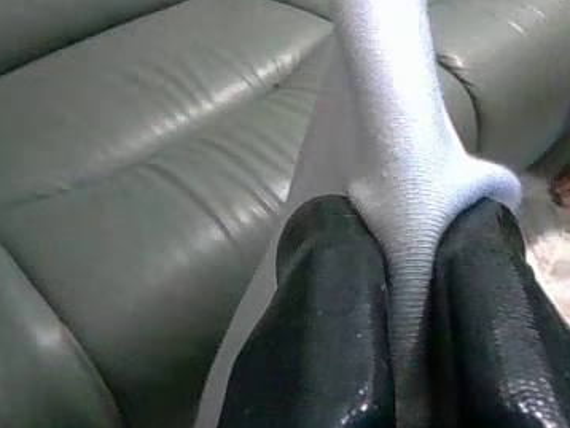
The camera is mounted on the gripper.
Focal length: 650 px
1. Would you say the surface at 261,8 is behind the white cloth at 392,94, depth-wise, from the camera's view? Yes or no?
Yes.
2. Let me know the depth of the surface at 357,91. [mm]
Approx. 86 mm.
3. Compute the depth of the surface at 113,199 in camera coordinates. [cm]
Approx. 67.9 cm.
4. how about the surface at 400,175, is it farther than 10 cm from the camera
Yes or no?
No.
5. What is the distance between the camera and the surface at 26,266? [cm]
Approx. 61.5 cm.
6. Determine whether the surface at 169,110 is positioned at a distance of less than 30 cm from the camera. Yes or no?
No.
